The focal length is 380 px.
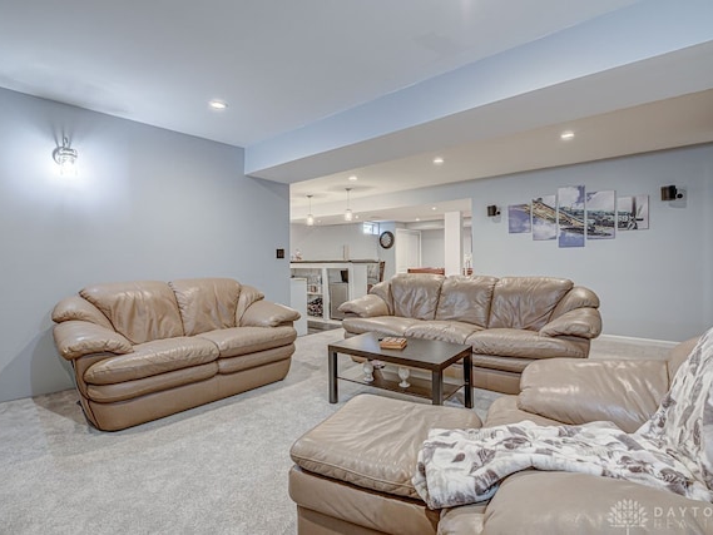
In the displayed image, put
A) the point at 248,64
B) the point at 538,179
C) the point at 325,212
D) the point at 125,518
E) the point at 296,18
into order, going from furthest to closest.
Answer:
the point at 325,212 → the point at 538,179 → the point at 248,64 → the point at 296,18 → the point at 125,518

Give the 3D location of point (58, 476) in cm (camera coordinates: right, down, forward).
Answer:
(-151, 106, 190)

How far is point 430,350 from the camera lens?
2.72 m

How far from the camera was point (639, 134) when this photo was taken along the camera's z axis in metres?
4.00

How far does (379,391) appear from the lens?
10.1 ft

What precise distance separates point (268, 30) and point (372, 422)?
2290mm

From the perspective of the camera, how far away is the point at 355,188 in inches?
269

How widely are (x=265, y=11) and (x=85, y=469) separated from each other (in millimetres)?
2662

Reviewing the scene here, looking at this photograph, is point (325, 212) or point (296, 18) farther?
point (325, 212)

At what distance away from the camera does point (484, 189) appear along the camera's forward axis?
241 inches

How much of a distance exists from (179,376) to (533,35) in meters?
3.24

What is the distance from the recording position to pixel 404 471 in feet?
3.78

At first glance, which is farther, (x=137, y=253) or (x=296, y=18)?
(x=137, y=253)

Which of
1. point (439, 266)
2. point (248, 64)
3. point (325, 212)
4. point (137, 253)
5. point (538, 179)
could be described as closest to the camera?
point (248, 64)

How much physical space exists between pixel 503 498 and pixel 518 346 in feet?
7.71

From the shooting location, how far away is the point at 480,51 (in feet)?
8.41

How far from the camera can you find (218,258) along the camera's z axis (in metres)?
4.35

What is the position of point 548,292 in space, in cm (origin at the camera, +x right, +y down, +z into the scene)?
(182, 24, 360)

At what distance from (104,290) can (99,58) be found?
1768 mm

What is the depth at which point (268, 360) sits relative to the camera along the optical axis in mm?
3197

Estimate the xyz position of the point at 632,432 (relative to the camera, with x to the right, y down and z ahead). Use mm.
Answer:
(1003, 602, 1378)

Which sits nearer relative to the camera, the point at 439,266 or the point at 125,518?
the point at 125,518

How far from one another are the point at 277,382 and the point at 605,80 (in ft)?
10.7
